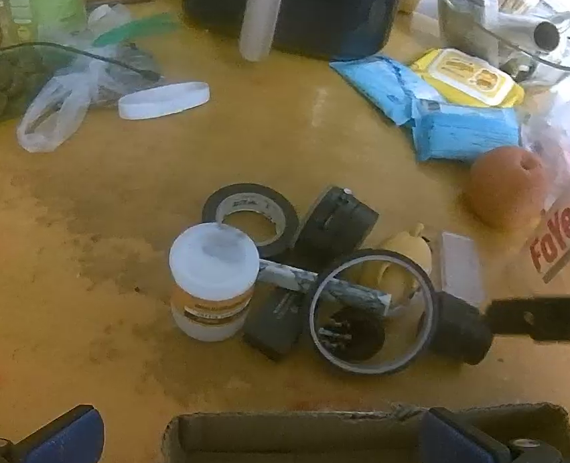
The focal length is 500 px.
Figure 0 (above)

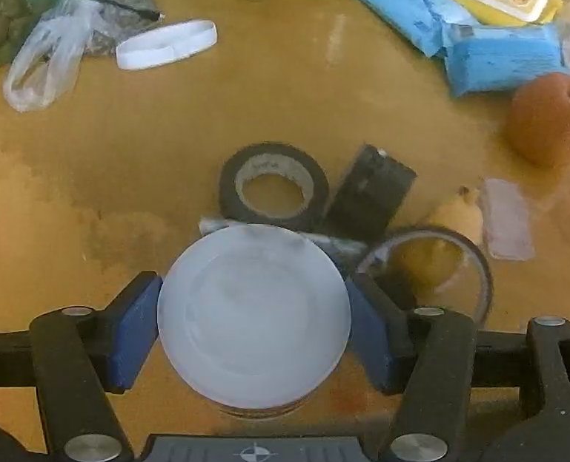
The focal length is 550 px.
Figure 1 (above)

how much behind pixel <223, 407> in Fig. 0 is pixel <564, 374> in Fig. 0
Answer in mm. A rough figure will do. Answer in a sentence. The difference in camera distance, pixel <564, 374> in Fig. 0 minus pixel <223, 407> in Fig. 0, is 65 mm.
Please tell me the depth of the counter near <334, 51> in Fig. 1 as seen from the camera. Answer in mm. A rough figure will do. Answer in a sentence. The counter near <334, 51> in Fig. 1 appears at a camera distance of 470 mm.
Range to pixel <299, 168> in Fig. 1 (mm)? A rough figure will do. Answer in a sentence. From the lens, pixel <299, 168> in Fig. 1 is about 381 mm away.
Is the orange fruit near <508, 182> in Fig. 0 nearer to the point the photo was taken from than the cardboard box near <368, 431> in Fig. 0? No.
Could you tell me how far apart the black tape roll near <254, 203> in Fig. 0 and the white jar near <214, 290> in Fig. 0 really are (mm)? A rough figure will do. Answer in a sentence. The direct distance between the black tape roll near <254, 203> in Fig. 0 and the white jar near <214, 290> in Fig. 0 works out to 126 mm.
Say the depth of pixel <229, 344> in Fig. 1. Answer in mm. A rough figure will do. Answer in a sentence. Pixel <229, 344> in Fig. 1 appears at a camera distance of 144 mm.
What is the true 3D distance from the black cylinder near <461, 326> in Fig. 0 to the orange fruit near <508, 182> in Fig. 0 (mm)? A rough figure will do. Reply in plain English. Straight-line distance, the black cylinder near <461, 326> in Fig. 0 to the orange fruit near <508, 182> in Fig. 0: 159 mm.
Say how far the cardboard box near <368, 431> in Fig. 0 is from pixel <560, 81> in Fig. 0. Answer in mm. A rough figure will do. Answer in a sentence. The straight-line distance between the cardboard box near <368, 431> in Fig. 0 and pixel <560, 81> in Fig. 0 is 533 mm.
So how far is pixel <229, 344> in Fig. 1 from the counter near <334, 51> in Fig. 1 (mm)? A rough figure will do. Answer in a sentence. Pixel <229, 344> in Fig. 1 and the counter near <334, 51> in Fig. 1 sit about 381 mm from each other.
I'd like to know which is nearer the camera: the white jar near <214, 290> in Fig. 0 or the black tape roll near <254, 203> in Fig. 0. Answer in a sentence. When the white jar near <214, 290> in Fig. 0 and the black tape roll near <254, 203> in Fig. 0 are compared by distance to the camera, the closer is the white jar.
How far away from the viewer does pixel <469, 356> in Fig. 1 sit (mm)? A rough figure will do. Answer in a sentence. Looking through the camera, pixel <469, 356> in Fig. 1 is about 89 mm away.
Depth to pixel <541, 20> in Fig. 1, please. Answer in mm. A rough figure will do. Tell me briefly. The camera depth at pixel <541, 20> in Fig. 1 is 480 mm.
